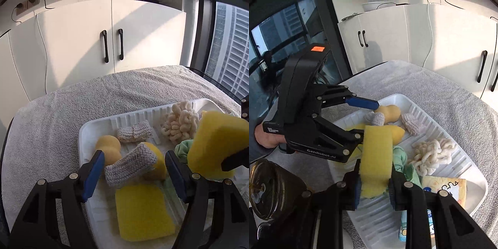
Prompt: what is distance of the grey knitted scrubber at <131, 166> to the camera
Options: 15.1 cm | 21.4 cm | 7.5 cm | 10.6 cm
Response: 10.6 cm

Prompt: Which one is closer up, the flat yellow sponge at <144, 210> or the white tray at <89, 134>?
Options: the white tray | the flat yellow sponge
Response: the flat yellow sponge

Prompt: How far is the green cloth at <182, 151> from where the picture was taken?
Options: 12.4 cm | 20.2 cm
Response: 12.4 cm

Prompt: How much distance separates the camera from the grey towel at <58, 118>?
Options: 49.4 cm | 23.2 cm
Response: 23.2 cm

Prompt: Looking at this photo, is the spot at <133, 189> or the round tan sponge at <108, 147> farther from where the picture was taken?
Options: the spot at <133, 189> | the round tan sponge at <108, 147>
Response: the round tan sponge at <108, 147>

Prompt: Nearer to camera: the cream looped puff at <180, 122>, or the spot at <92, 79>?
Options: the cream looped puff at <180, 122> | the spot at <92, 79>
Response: the cream looped puff at <180, 122>

